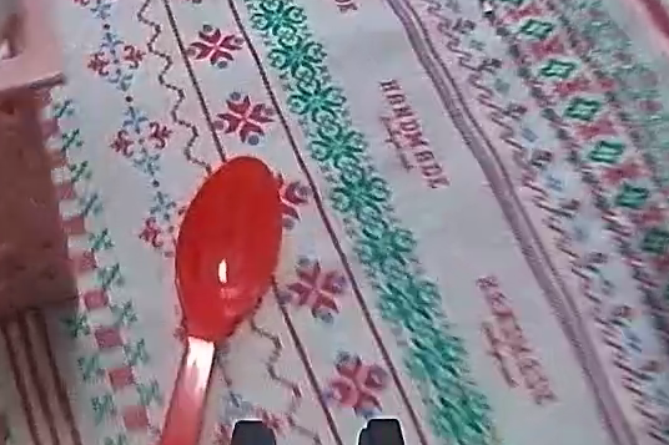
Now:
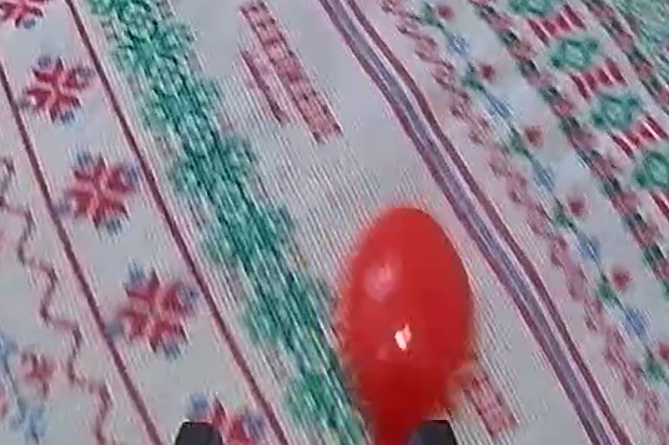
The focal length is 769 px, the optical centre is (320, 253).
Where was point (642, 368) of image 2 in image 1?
[637, 373]
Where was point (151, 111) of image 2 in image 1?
[316, 147]
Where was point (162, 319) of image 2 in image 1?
[321, 295]
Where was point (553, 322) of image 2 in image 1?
[581, 332]
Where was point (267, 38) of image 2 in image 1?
[399, 108]
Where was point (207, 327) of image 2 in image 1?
[352, 304]
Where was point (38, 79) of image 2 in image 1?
[230, 108]
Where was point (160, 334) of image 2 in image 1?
[319, 305]
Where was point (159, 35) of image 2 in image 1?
[321, 92]
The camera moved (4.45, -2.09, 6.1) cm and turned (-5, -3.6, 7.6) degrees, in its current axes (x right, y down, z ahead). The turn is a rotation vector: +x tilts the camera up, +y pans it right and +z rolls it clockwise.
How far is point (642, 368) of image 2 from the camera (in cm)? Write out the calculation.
Match in image 1: (637, 373)
Lens distortion: too large to triangulate
Estimated depth: about 15.2 cm
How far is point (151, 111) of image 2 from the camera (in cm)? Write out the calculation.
Match in image 1: (316, 147)
Lens distortion: small
With the camera's turn undone = (316, 147) rotated by (5, 3.6, -7.6) degrees = (346, 76)
Disparity in x = 346 - 151 = 195 px
Pixels from centre = 346 - 320 = 26 px
Depth = (focal length * move right - pixels from centre * move ahead) / disparity = (769 * 4.45 - 26 * 6.1) / 195 = (3422.05 - 158.6) / 195 = 3263.45 / 195 = 16.7 cm
